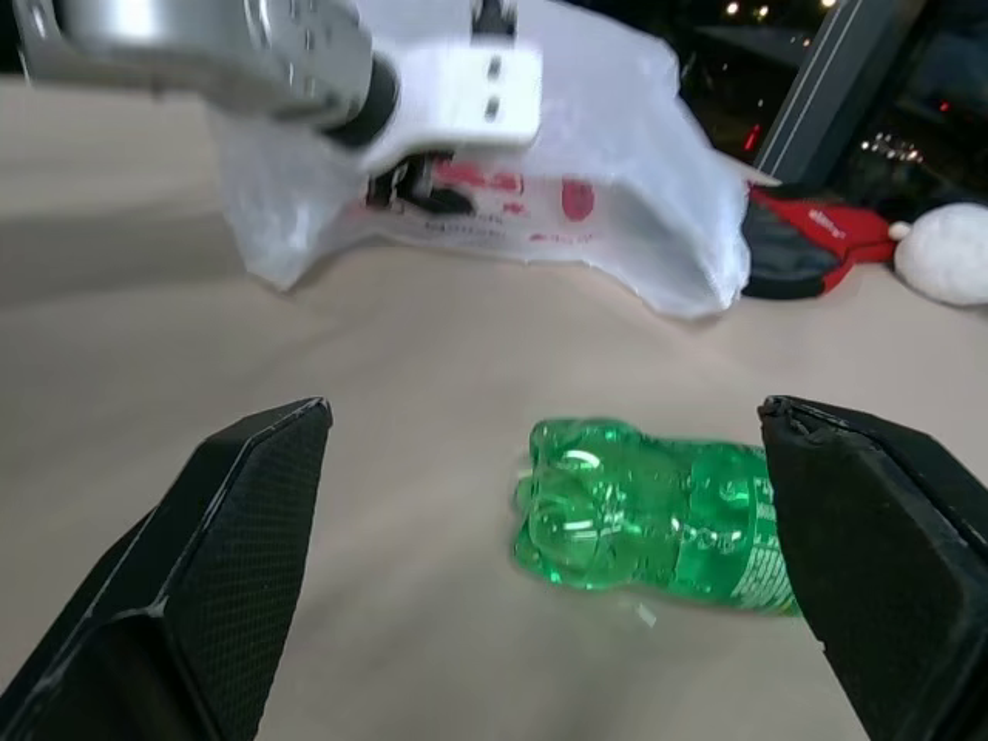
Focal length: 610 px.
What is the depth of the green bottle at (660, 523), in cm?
21.2
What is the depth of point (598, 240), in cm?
41.5
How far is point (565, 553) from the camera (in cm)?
20.2
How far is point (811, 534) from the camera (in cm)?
8.4
